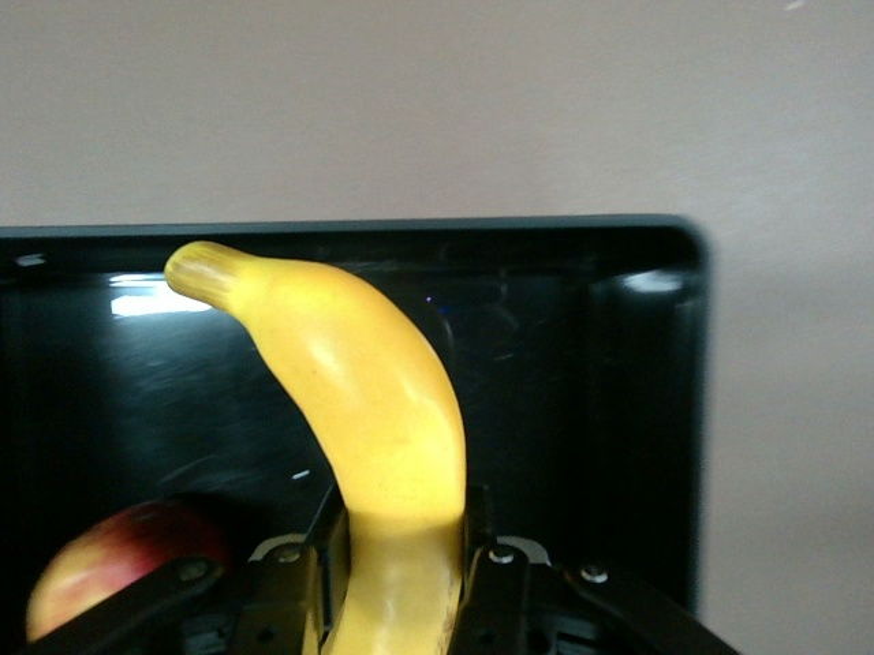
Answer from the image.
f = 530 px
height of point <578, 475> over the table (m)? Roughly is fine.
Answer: ~0.00 m
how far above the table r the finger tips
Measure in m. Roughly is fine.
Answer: ~0.11 m
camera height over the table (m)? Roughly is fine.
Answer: ~0.27 m
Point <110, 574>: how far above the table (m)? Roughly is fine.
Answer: ~0.07 m
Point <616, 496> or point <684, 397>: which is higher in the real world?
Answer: point <684, 397>
